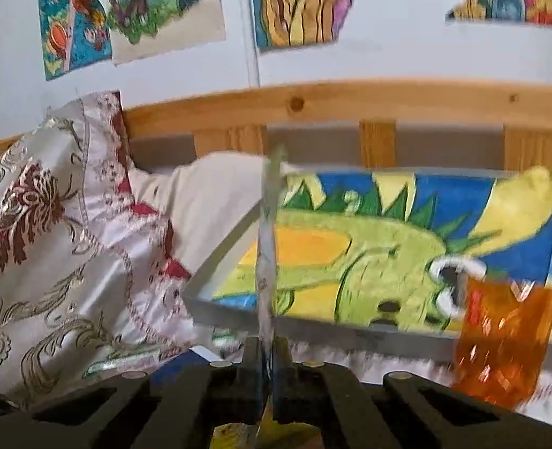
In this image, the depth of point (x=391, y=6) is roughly 49 cm.
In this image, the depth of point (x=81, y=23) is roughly 70 cm.
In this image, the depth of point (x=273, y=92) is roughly 53 cm.
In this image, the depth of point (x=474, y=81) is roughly 42 cm.
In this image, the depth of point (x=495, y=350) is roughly 21 cm.
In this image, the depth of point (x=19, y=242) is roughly 36 cm.
